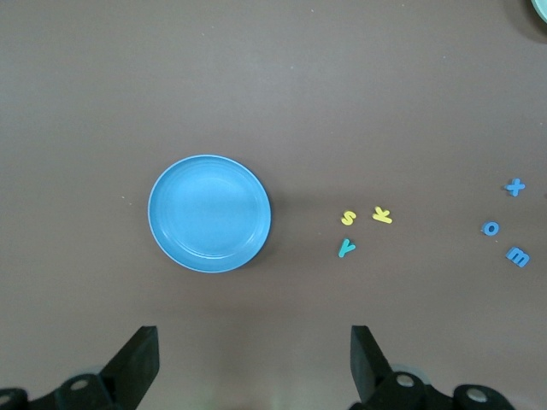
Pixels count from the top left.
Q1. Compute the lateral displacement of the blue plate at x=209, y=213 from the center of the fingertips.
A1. Roughly 10.1 centimetres to the left for the blue plate at x=209, y=213.

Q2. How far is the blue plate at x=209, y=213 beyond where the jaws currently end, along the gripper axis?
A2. Roughly 39.4 centimetres ahead of the tips.

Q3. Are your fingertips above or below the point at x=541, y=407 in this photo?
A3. In the photo, the fingertips are above the point at x=541, y=407.

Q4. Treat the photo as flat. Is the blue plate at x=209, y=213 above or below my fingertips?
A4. The blue plate at x=209, y=213 appears above the fingertips in the photo.

